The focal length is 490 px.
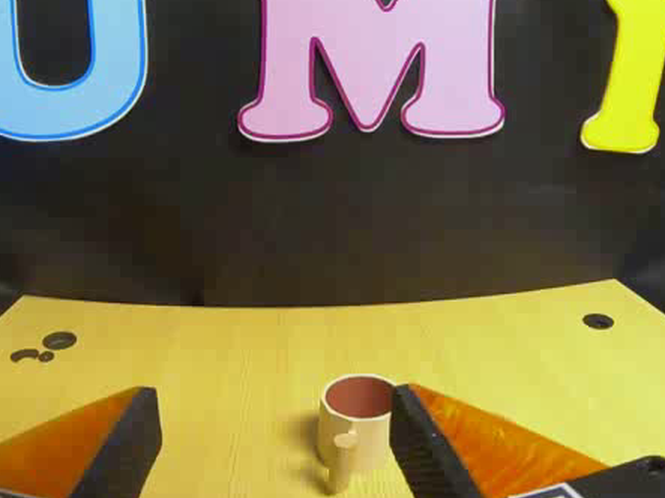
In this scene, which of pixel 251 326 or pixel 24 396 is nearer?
pixel 24 396

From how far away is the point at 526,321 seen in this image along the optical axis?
0.719 m

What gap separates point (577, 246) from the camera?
0.783 meters

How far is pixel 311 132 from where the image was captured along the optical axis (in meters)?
0.600

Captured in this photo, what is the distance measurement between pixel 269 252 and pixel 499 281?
0.390 metres

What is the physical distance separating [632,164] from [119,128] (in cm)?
82.2

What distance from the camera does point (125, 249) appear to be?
25.60 inches

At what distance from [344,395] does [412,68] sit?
0.459 m

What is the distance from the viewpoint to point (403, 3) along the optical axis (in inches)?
20.81

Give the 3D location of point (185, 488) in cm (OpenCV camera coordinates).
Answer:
(-13.2, 27.4, 40.4)

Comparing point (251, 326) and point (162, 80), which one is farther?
point (251, 326)

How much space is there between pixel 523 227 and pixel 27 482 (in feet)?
2.494

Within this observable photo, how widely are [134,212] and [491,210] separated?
1.716 ft

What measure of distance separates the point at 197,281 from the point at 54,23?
1.506 ft

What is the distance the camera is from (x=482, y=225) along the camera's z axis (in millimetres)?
720

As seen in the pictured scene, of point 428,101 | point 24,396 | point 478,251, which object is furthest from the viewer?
point 478,251

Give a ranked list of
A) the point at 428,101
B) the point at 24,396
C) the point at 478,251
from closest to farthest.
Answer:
1. the point at 24,396
2. the point at 428,101
3. the point at 478,251

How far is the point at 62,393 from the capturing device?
50.4 centimetres

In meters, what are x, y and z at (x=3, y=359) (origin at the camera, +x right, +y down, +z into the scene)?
(-0.444, 0.195, 0.541)

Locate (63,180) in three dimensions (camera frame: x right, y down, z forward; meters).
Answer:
(-0.364, -0.096, 0.574)

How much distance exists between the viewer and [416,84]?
0.595m

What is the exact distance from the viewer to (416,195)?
674mm

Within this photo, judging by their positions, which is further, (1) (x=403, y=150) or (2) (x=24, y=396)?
(1) (x=403, y=150)
